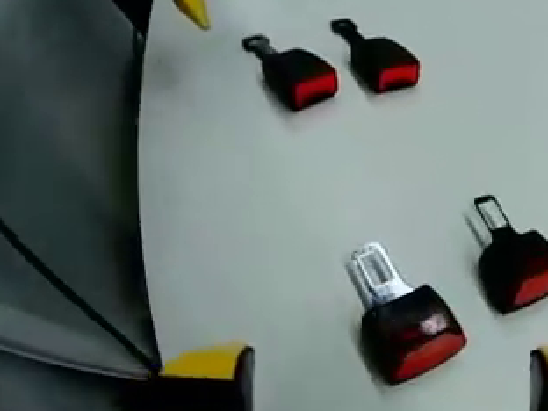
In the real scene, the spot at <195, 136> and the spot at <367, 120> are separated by 15.6cm, point to point.
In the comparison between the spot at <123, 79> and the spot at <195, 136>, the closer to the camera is the spot at <195, 136>.
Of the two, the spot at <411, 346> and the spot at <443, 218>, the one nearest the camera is the spot at <411, 346>.
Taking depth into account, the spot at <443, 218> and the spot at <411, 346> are 11.3cm apart.
